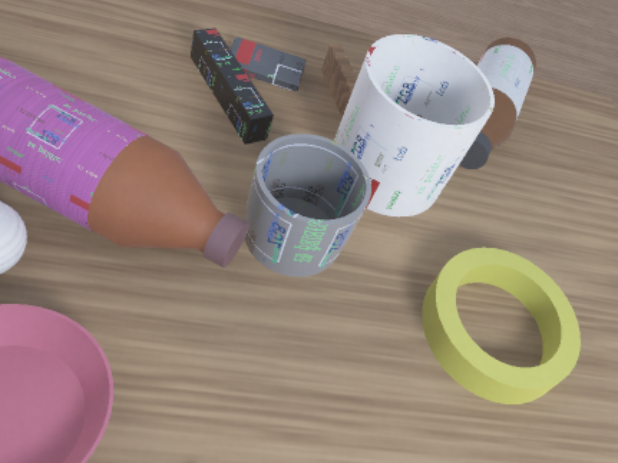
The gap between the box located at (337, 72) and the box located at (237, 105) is 71 mm.
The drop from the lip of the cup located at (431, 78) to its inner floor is 86 mm.
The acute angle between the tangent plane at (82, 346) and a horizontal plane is 62°.
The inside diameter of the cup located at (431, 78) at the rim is 87 mm.
